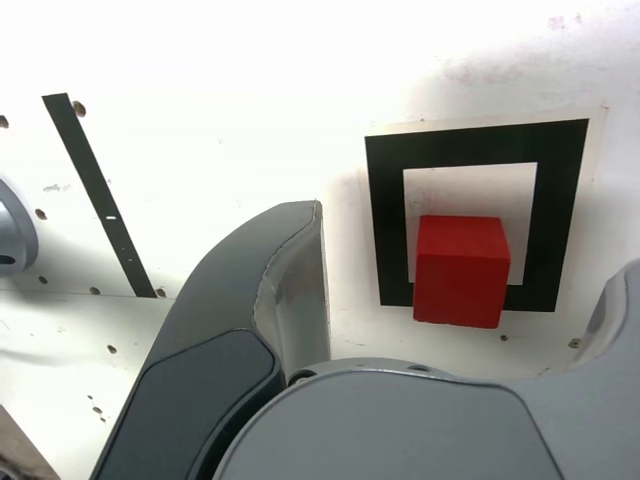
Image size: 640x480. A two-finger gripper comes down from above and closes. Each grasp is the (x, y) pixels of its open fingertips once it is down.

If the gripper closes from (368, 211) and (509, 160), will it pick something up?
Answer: No

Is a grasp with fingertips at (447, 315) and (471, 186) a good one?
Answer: Yes

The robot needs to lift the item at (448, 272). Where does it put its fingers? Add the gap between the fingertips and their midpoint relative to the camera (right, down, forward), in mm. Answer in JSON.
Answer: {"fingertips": [[395, 252], [521, 262]], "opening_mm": 61, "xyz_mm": [71, 8, 198]}

